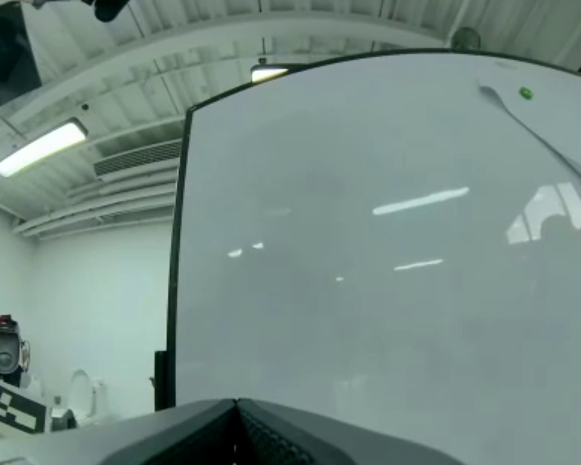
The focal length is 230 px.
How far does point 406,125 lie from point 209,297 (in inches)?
17.59

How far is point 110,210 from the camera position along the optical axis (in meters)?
2.04

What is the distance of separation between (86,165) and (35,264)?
79.52 inches

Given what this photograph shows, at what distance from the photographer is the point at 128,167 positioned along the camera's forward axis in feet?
5.87

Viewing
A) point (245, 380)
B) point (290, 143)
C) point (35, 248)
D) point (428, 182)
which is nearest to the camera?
point (245, 380)

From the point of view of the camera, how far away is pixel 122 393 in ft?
5.40

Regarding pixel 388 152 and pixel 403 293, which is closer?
pixel 403 293

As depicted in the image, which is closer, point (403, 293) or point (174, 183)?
point (403, 293)

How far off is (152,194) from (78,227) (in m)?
1.46

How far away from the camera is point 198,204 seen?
16.27 inches

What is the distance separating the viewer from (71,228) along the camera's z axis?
2228 millimetres

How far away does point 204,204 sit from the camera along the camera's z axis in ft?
1.35

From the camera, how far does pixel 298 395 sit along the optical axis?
0.847 feet

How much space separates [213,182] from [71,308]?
3.15m

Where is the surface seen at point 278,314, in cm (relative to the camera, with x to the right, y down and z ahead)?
(-1.5, 11.6, 31.1)

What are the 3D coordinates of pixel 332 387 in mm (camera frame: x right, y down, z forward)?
(64, 198, 256)

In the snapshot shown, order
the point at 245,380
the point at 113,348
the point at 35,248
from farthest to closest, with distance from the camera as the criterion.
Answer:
the point at 35,248, the point at 113,348, the point at 245,380

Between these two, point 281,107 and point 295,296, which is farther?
point 281,107

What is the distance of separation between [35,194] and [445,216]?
371.7 cm

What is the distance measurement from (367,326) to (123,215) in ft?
9.81

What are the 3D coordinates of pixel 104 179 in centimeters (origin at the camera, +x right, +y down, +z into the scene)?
(-177.5, -63.6, 182.0)

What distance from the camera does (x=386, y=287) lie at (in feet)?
0.98

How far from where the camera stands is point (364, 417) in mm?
232
